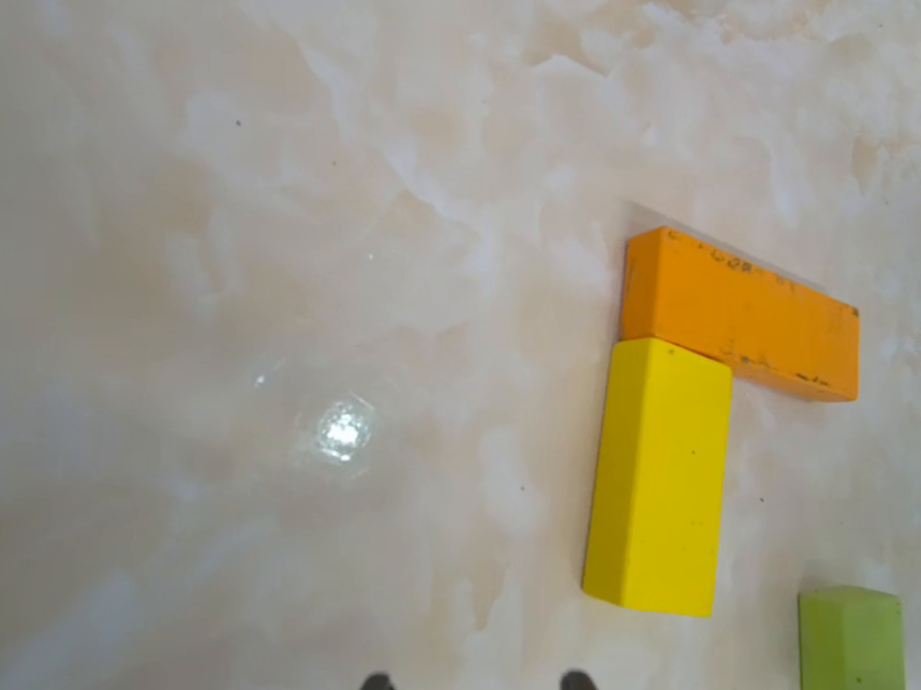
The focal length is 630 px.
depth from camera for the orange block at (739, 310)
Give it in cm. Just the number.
17.1
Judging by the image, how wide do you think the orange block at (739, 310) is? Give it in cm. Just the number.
3.0
